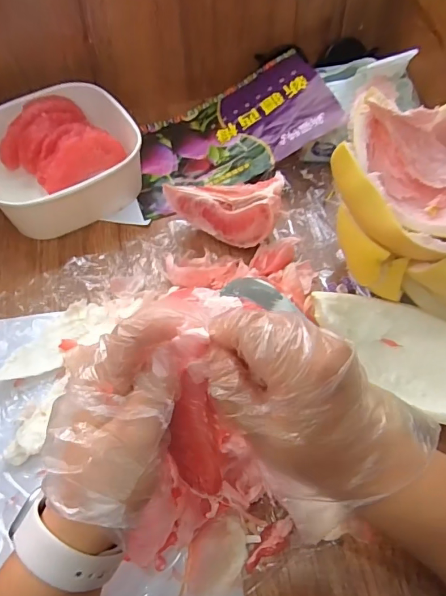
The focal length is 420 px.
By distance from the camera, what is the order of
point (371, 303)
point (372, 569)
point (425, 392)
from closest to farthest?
point (372, 569)
point (425, 392)
point (371, 303)

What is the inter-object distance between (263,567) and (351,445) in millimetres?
136

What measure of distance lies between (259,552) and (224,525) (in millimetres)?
30

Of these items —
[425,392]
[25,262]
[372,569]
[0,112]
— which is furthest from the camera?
[0,112]

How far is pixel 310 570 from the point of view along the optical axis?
0.26m

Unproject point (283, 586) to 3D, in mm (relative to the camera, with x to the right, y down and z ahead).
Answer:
(41, 196, 253)

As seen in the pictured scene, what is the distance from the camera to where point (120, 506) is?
18.3 cm

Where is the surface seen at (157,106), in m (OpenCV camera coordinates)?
(-0.083, -0.226, 0.578)

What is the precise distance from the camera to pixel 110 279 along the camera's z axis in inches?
16.32

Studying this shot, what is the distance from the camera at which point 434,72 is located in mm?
473

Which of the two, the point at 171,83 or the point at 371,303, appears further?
the point at 171,83

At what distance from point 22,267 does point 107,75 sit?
0.26 meters

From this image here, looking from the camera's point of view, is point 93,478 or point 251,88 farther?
point 251,88

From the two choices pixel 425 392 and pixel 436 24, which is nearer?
pixel 425 392

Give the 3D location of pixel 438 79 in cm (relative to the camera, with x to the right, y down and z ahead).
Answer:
(21.4, -20.7, 47.0)

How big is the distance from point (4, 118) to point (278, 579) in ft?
1.73

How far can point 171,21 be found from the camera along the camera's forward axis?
0.52 meters

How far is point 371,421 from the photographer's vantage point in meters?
0.20

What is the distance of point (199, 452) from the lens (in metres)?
0.22

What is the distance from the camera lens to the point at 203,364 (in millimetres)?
207

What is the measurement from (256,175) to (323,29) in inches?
8.75

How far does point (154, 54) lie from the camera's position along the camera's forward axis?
542mm
